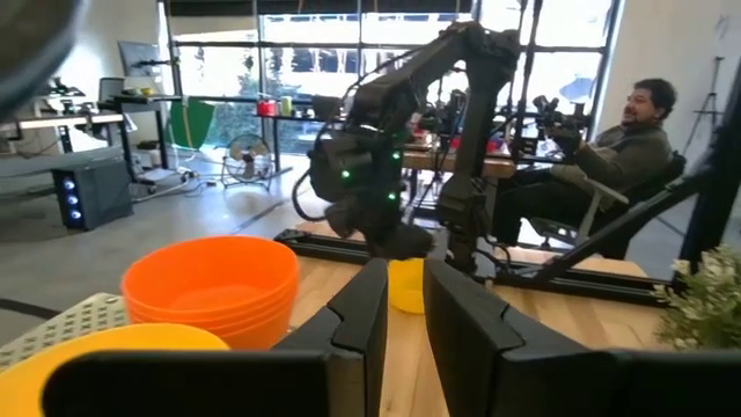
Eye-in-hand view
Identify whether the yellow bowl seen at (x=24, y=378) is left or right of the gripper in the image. Left
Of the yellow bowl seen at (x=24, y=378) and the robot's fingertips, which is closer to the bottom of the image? The yellow bowl seen at (x=24, y=378)
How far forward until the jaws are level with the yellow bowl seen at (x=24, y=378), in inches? 1.2 in
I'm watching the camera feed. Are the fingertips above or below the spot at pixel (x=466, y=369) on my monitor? Above
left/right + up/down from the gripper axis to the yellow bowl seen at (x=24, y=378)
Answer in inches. 6.4 in to the left; 2.7 in down
